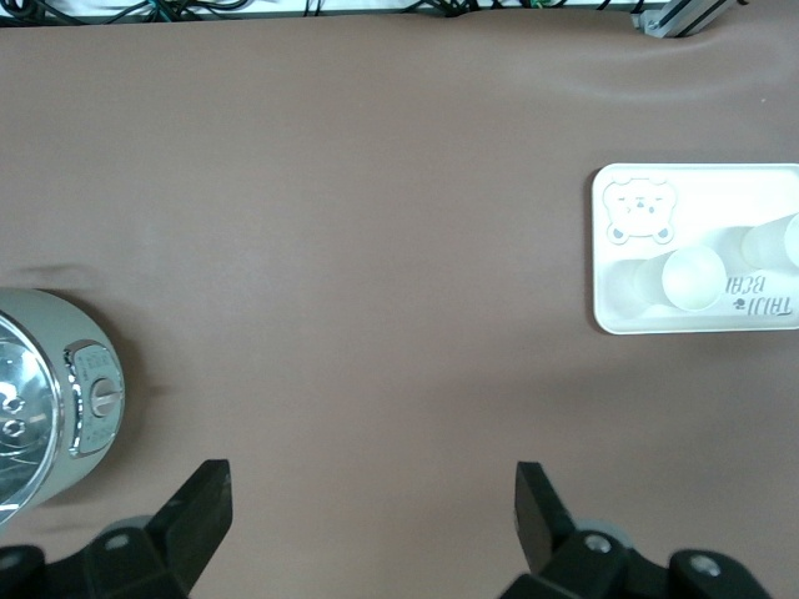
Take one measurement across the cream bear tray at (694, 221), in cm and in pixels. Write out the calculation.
Actual span ≈ 22.1 cm
Opposite edges: (695, 165), (695, 331)
Span in pixels = 331 − 165 = 166 px
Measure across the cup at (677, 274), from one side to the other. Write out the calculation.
Actual span ≈ 7.1 cm
Opposite edges: (671, 253), (690, 311)
Span in pixels = √((690 − 671)² + (311 − 253)²) = 61 px
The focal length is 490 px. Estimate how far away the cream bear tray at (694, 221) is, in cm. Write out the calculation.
Depth = focal length × actual span ÷ span in pixels = 490 × 22.1 ÷ 166 = 65.2 cm
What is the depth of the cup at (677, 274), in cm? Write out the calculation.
Depth = focal length × actual span ÷ span in pixels = 490 × 7.1 ÷ 61 = 57.0 cm
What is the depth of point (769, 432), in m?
0.65
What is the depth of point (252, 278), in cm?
60.5
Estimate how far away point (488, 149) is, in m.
0.62
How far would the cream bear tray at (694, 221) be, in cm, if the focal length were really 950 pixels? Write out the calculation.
Depth = focal length × actual span ÷ span in pixels = 950 × 22.1 ÷ 166 = 126.5 cm
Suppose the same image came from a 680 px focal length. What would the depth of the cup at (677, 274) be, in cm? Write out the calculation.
Depth = focal length × actual span ÷ span in pixels = 680 × 7.1 ÷ 61 = 79.1 cm
